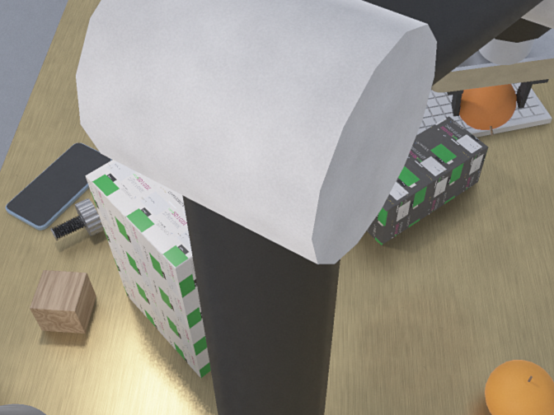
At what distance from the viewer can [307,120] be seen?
0.228 meters

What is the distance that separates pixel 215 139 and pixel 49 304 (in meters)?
0.670

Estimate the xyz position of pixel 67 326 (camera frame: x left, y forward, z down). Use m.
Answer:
(0.254, 0.876, 0.144)

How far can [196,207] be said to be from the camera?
29.9cm

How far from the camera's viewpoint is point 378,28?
238 mm

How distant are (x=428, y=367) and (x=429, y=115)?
0.415 meters

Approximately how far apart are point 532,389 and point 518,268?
0.218 metres

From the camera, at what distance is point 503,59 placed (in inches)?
24.07

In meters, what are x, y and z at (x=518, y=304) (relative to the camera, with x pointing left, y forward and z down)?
(-0.305, 0.898, 0.123)

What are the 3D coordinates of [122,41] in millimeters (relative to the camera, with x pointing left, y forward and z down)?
(55, 255, -59)

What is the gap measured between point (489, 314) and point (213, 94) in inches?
28.71

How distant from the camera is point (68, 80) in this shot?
1184 mm

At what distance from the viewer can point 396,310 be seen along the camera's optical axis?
2.943 feet

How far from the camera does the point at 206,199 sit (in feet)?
0.891

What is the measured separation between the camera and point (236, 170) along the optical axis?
0.246 metres

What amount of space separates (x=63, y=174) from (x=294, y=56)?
0.866m

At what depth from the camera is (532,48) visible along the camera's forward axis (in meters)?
0.624

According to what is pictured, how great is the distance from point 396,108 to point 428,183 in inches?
26.85
